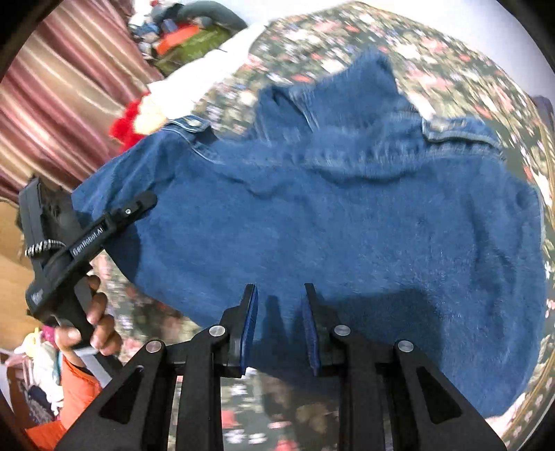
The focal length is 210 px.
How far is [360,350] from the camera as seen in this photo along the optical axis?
0.213 feet

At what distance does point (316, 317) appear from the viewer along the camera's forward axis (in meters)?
0.088

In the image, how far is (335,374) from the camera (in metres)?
0.066

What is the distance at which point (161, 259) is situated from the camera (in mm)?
160

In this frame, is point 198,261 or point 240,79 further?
point 240,79

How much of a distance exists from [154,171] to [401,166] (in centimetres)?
22.7

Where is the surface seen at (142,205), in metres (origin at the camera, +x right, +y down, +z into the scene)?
(-0.130, -0.027, 0.170)

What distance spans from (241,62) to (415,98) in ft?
1.337

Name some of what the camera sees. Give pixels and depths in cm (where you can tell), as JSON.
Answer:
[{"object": "floral bedspread", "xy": [451, 52]}, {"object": "blue denim jacket", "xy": [347, 215]}, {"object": "white pillow", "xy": [194, 80], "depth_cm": 41.6}, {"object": "red plush toy", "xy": [127, 125], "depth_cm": 41.3}]

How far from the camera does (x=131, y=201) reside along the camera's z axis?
6.57 inches

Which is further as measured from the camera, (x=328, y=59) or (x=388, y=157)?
(x=328, y=59)

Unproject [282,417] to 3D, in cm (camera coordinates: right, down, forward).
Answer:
(0.2, 14.8, 12.5)

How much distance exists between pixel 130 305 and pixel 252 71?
0.491 meters

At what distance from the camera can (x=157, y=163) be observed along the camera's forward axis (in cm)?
18.4

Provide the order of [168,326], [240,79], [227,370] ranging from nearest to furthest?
1. [227,370]
2. [168,326]
3. [240,79]

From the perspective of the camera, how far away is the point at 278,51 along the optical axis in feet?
1.115

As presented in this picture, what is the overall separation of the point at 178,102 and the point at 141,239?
44.6cm

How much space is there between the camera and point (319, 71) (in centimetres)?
30.9
